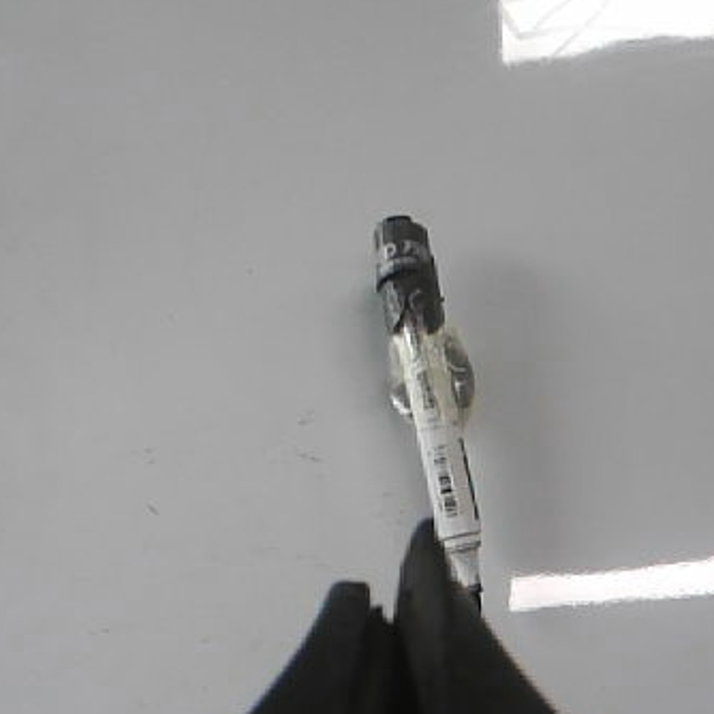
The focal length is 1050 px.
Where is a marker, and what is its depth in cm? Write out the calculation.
Position in the image: (443, 432)
Opposite edges: (403, 415), (471, 406)
Size in the image = sqrt((471 - 403)^2 + (415 - 406)^2) = 69 px
True size: about 2.4 cm
Depth = focal length * true size / size in the image = 1050 * 2.4 / 69 = 36.5 cm
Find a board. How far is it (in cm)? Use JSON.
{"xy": [39, 272], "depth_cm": 38.6}
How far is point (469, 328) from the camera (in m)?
0.380
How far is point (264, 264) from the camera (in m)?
0.387
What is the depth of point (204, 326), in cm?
38.1
